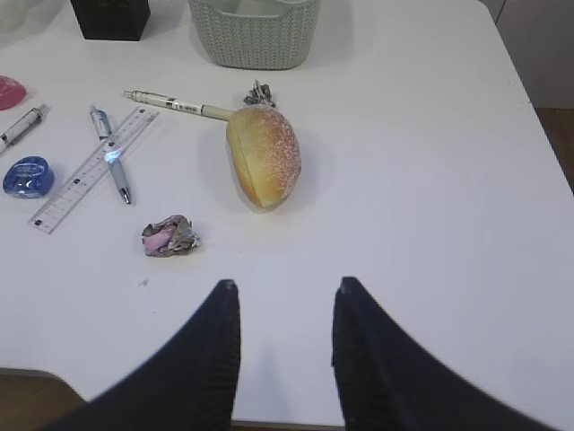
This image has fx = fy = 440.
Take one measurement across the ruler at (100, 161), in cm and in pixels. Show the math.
Actual size ≈ 17.3 cm
Edges: (39, 228), (149, 108)
Apparent size = √((149 - 39)² + (228 - 108)²) = 163 px
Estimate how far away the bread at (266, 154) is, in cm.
38.6
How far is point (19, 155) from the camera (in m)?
0.444
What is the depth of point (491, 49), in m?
0.569
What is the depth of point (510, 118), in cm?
48.8
